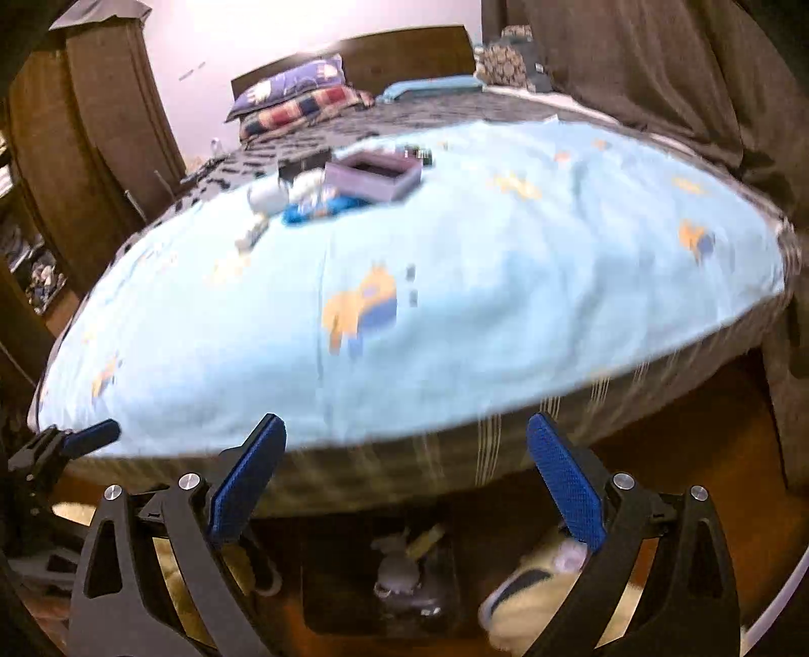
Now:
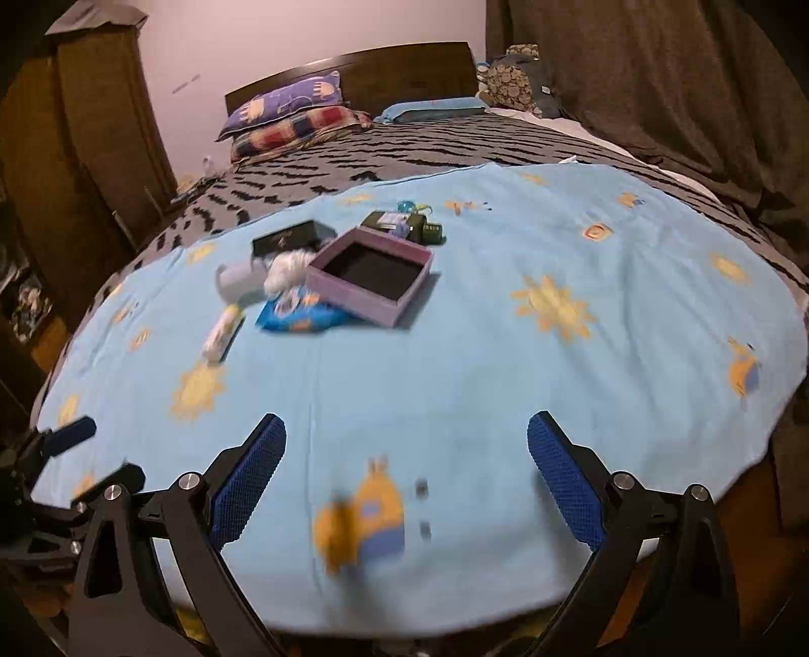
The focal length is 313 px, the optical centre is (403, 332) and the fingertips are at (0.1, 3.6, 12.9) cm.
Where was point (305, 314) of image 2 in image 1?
[323, 205]
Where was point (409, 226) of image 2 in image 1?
[405, 153]
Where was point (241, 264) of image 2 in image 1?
[269, 184]
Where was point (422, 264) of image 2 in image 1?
[415, 165]
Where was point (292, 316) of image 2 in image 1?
[312, 209]
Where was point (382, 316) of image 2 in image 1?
[383, 194]
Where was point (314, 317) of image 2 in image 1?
[331, 204]
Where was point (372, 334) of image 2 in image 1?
[375, 209]
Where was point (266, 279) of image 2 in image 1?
[290, 191]
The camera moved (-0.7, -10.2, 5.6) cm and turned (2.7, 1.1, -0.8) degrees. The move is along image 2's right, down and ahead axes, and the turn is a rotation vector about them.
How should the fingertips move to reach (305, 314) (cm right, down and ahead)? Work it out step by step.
Match in image 1: (323, 205)
Lens distortion: too large to triangulate
Depth by eye ~ 24.1 cm
Right of the camera ~ -7.8 cm
Down from the camera ~ -1.5 cm
From the fingertips = (right, down, depth) - fingertips = (-7.8, -1.5, 24.1) - (0.1, 3.6, 12.9) = (-7.9, -5.1, 11.2) cm
Between the fingers? no
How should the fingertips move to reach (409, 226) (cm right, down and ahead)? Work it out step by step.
Match in image 1: (405, 153)
Lens distortion: too large to triangulate
Depth by eye ~ 28.9 cm
Right of the camera ~ 0.6 cm
Down from the camera ~ -10.2 cm
From the fingertips = (right, down, depth) - fingertips = (0.6, -10.2, 28.9) - (0.1, 3.6, 12.9) = (0.5, -13.8, 16.0) cm
Between the fingers? no
